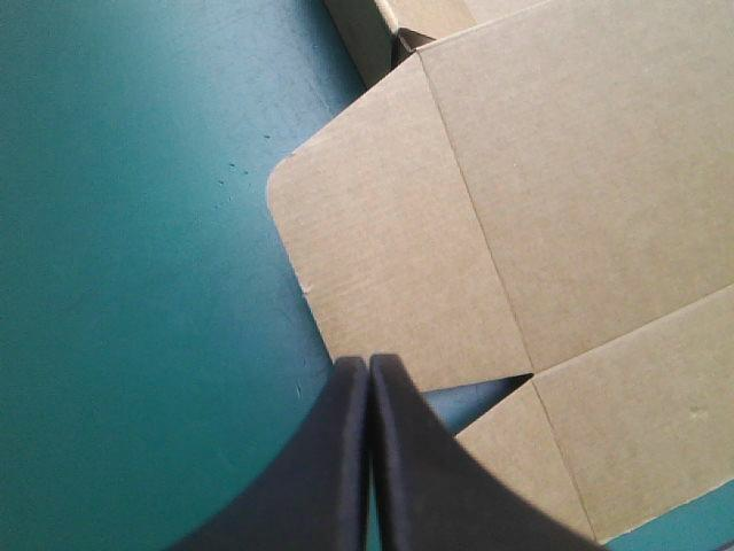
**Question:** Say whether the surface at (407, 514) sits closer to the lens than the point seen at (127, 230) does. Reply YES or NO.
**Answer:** YES

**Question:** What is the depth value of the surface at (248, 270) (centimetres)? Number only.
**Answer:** 33.7

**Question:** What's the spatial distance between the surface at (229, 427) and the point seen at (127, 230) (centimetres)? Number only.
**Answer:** 13.1

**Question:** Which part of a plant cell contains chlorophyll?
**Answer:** the chloroplast

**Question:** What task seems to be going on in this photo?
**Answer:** folding or unfolding a cardboard box

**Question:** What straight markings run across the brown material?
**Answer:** fold creases

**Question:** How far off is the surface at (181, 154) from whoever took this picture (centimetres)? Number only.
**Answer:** 35.3

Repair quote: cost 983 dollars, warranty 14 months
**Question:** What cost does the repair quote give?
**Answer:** 983 dollars

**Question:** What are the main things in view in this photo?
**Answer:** cardboard box, teal surface, dark gripper fingers

